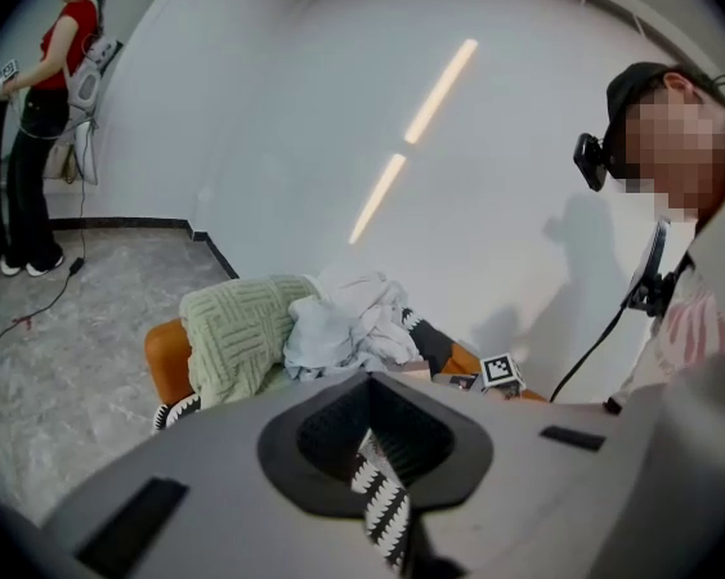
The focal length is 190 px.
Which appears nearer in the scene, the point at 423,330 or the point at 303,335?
the point at 303,335

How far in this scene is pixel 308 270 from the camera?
851 mm

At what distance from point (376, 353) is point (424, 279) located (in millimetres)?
299

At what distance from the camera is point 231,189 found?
1.071 meters

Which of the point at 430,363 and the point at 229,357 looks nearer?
the point at 229,357

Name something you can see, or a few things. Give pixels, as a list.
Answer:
- person (44, 93)

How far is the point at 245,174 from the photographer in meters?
0.993

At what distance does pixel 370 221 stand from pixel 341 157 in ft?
1.033

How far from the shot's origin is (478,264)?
1.803 feet

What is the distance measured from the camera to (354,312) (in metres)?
0.506

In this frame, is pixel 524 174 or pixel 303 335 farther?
pixel 524 174

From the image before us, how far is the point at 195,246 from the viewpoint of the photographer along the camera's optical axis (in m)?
1.189

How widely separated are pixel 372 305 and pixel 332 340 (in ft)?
0.555

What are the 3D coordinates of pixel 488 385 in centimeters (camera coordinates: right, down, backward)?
(23.1, 18.0, -30.2)

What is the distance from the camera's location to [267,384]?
0.335 metres

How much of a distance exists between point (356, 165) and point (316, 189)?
0.209 m

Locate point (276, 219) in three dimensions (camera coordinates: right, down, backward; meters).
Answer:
(-0.438, -0.352, -0.903)

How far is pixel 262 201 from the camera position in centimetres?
93.9
